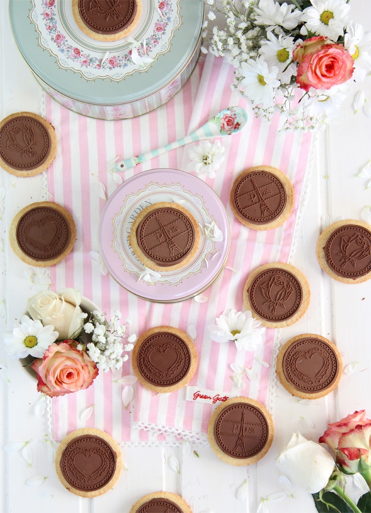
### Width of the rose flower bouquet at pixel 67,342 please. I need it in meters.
0.117 m.

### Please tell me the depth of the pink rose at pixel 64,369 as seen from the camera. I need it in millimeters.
605 mm.

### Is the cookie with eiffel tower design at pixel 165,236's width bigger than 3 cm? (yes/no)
Yes.

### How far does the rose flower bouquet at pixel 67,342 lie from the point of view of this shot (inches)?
24.6 in.

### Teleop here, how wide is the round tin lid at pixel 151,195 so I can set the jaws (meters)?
0.134 m.

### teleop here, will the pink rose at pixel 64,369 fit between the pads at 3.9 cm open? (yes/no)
No.

